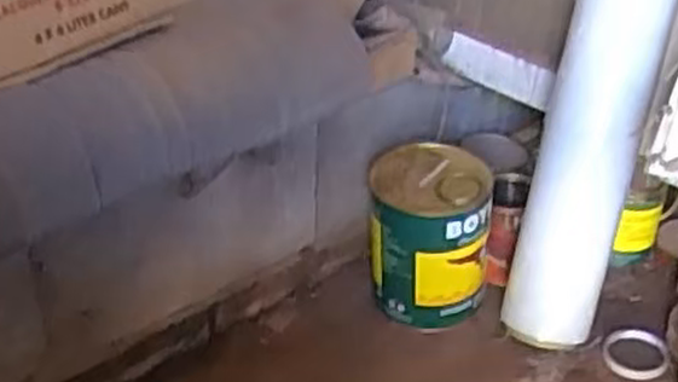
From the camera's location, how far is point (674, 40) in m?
1.10

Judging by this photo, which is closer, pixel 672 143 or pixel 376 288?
pixel 672 143

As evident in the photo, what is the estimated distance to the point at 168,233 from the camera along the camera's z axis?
3.612 feet

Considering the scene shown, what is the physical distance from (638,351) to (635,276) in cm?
16.7

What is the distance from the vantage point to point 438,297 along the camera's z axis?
1.24m

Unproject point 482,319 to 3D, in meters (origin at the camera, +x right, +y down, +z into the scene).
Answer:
(0.199, 0.178, 1.270)

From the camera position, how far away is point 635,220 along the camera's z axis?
4.364 ft

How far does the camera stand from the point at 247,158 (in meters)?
1.10

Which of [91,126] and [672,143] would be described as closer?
[91,126]

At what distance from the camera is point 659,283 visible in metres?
1.31

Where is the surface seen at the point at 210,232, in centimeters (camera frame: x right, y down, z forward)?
(-15.8, 5.2, 115.1)

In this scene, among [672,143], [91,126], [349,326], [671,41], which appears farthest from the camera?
[349,326]

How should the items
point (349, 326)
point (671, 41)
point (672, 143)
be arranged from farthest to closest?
point (349, 326), point (671, 41), point (672, 143)

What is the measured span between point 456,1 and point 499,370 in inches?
19.94

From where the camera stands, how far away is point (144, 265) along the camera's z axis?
1.10 m

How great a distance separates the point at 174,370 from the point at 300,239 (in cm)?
24.4

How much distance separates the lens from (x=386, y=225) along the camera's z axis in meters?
1.20

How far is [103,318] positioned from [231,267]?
0.615 ft

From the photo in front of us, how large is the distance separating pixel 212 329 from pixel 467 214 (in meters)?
0.37

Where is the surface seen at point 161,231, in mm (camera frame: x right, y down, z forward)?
(-207, 48, 1090)

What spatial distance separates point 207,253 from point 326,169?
8.04 inches

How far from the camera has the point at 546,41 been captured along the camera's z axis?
1.26 metres

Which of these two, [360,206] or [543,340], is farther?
[360,206]
